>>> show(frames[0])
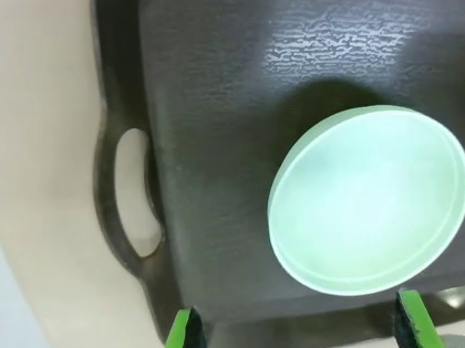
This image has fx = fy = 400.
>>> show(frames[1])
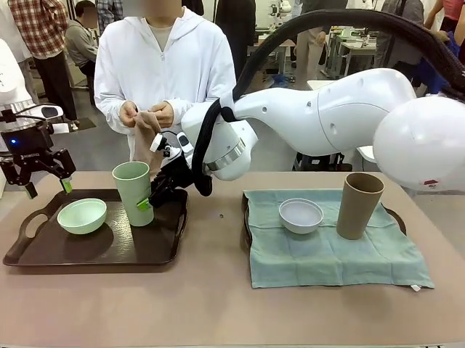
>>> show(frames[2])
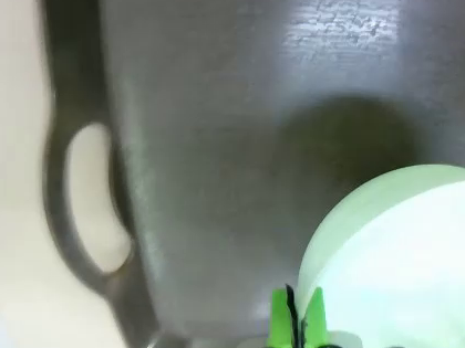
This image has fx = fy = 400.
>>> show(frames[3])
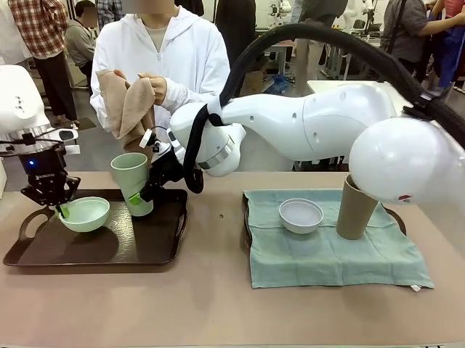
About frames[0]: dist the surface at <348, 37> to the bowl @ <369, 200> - 4.0 inches
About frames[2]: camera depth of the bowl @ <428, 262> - 6.4 inches
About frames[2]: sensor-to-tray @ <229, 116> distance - 6.8 inches
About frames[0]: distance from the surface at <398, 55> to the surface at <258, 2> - 3.6 inches
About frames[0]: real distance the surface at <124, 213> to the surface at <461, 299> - 12.4 inches
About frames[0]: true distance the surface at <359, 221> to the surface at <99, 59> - 7.3 inches
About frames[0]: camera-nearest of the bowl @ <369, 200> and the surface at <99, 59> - the surface at <99, 59>
